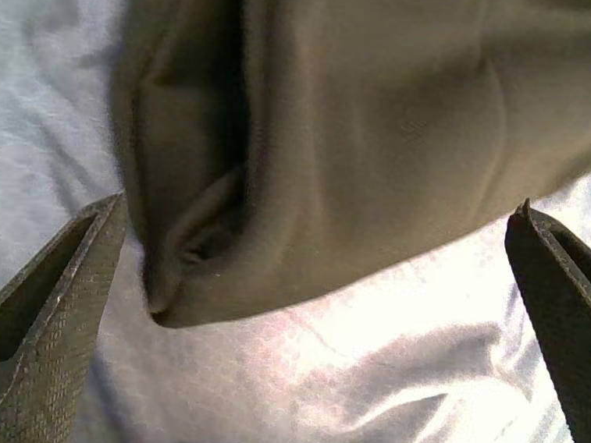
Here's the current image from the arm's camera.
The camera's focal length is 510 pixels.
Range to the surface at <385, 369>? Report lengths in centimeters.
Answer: 28.9
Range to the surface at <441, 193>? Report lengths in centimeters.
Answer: 19.2
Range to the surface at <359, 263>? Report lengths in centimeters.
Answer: 17.5
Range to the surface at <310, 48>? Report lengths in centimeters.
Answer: 14.5
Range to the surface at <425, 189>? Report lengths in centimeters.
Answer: 18.7
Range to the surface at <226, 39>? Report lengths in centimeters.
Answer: 17.4
